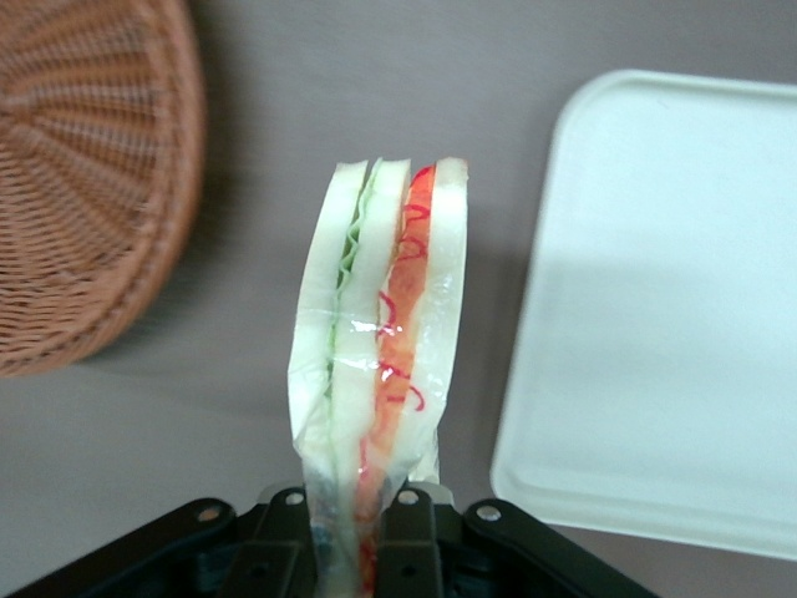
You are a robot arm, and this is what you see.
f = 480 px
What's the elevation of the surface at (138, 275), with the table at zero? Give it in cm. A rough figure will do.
6 centimeters.

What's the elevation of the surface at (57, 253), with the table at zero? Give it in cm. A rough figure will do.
2 centimeters.

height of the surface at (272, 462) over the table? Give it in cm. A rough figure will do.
0 centimeters.

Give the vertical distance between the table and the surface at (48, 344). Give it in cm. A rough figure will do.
5 centimeters.

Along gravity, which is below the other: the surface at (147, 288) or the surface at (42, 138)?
The surface at (42, 138).

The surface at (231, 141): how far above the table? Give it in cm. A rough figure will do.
0 centimeters.

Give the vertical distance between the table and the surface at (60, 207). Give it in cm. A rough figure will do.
2 centimeters.

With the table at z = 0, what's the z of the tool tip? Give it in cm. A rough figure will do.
13 centimeters.

